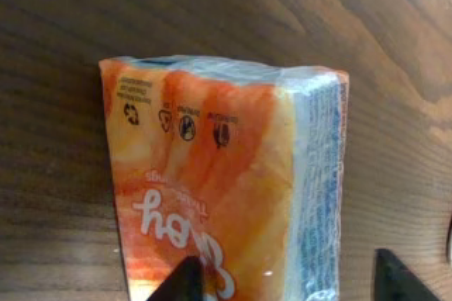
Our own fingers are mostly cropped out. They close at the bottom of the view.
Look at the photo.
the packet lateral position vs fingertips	0.009 meters left
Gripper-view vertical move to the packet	up
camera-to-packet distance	0.078 meters
